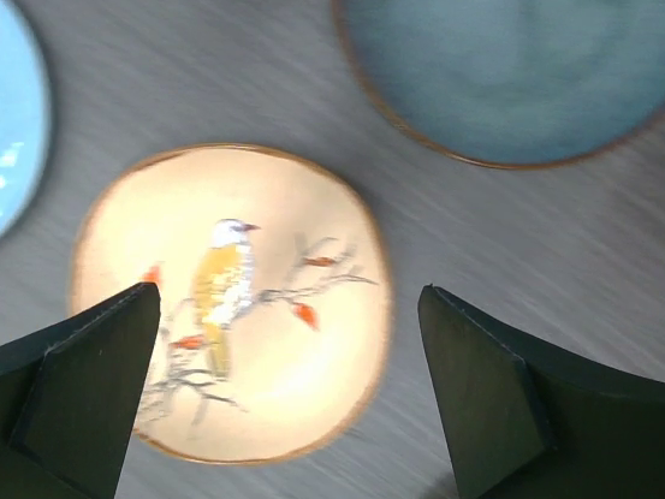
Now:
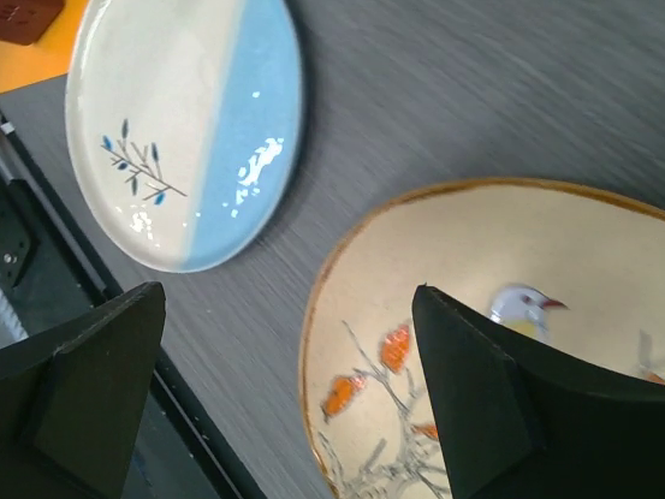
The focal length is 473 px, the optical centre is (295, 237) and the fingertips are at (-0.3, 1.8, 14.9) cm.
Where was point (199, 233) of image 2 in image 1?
out of view
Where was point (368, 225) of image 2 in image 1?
[112, 191]
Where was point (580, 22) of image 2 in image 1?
[238, 47]
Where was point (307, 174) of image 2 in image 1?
[59, 162]
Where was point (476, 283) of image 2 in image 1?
[198, 222]
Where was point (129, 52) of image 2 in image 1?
out of view
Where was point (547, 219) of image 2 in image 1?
[235, 169]
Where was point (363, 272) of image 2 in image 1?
[114, 230]
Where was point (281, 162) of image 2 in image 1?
[33, 154]
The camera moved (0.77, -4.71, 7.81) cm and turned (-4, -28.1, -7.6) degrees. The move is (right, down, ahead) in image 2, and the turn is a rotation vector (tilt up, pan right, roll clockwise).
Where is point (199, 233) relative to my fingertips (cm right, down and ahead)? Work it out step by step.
Same point in image 1: out of view, so can't triangulate
Depth by eye ≈ 29.9 cm
Right of the camera = (x − centre x) × depth ÷ focal length = (199 − 295) × 29.9 ÷ 473 = -6.1 cm
Down from the camera = (y − centre y) × depth ÷ focal length = (233 − 237) × 29.9 ÷ 473 = -0.3 cm
From the fingertips = (right, down, depth) − fingertips = (-6.1, -0.3, 29.9) − (-0.3, 1.8, 14.9) = (-5.8, -2.1, 15.0) cm
Between the fingers? no
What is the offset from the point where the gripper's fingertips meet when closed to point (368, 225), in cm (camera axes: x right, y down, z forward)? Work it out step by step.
Same point in image 1: (112, 191)
Lens distortion: small
Without the rotation = (112, 191) rotated by (4, 28.1, 7.6) degrees = (361, 153)
Shift in y = 153 − 225 = -72 px
Pixels from centre = 153 − 237 = -84 px
Depth = (focal length × move down − pixels from centre × move ahead) ÷ shift = (473 × (-4.71) − (-84) × 7.81) ÷ (-72) = (-2227.83 − (-656.04)) ÷ (-72) = -1571.79 ÷ (-72) = 21.8 cm
Right of the camera = (x − centre x) × depth ÷ focal length = (368 − 295) × 21.8 ÷ 473 = 3.4 cm
Down from the camera = (y − centre y) × depth ÷ focal length = (225 − 237) × 21.8 ÷ 473 = -0.6 cm
From the fingertips = (right, down, depth) − fingertips = (3.4, -0.6, 21.8) − (-0.3, 1.8, 14.9) = (3.7, -2.4, 6.9) cm
Between the fingers? no
